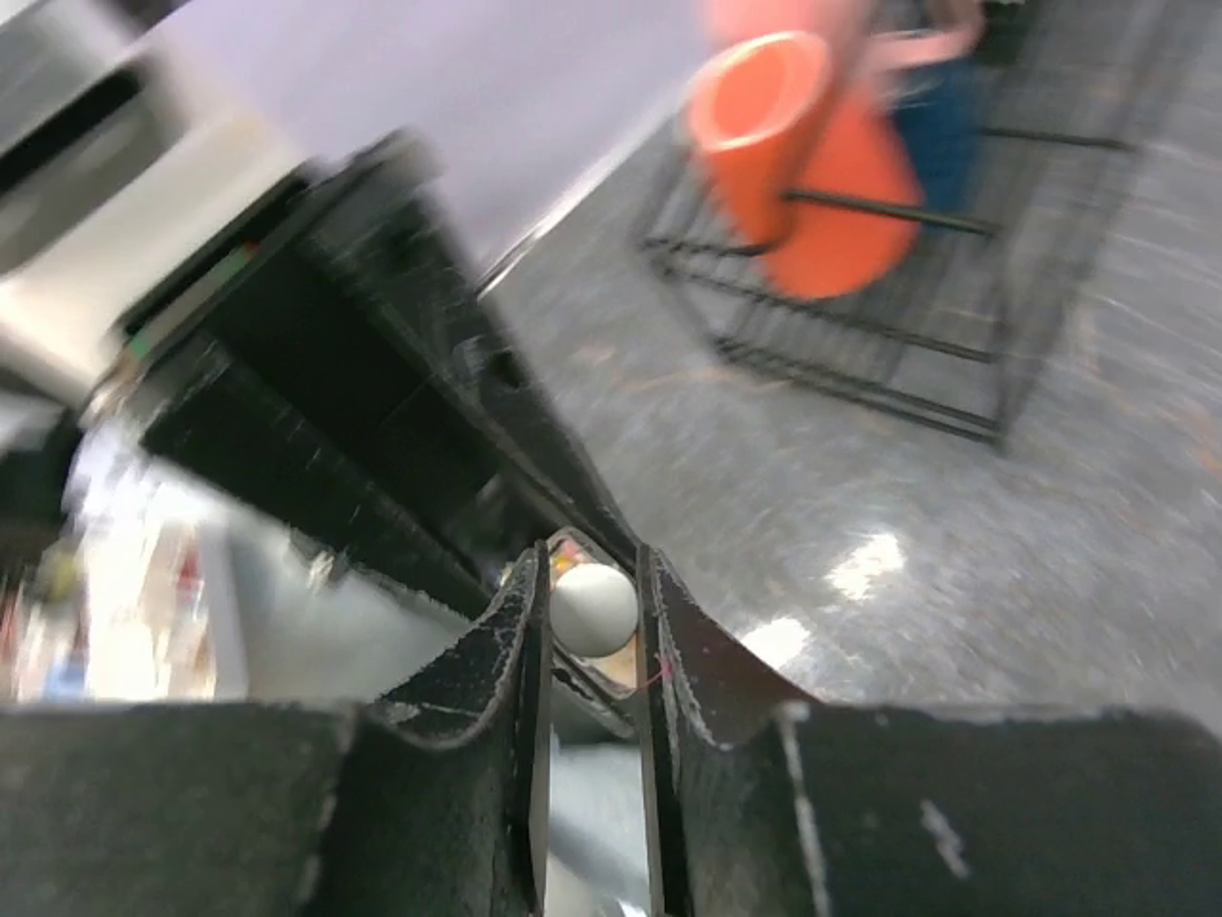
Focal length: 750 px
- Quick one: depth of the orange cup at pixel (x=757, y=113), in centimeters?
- 30.8 centimeters
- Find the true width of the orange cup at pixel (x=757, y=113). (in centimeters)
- 7.8 centimeters
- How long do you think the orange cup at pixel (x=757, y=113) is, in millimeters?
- 123 millimeters
